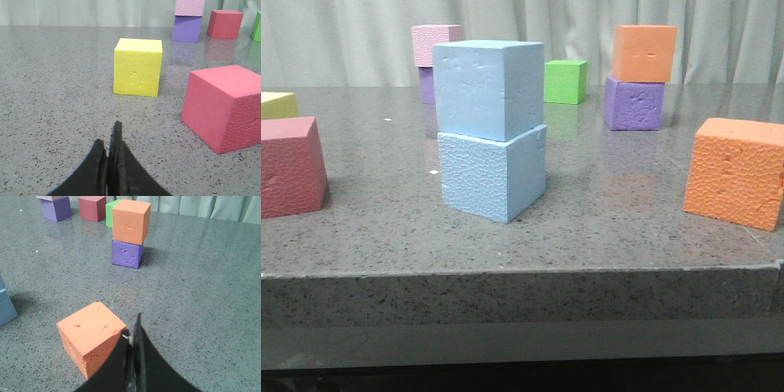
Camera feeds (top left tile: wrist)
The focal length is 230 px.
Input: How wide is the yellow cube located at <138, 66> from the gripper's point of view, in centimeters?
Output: 6.0 centimeters
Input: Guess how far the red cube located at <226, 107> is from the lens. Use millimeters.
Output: 198 millimeters
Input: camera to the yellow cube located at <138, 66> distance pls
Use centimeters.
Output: 29.7 centimeters
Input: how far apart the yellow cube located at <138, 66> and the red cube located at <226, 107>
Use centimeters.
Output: 12.7 centimeters
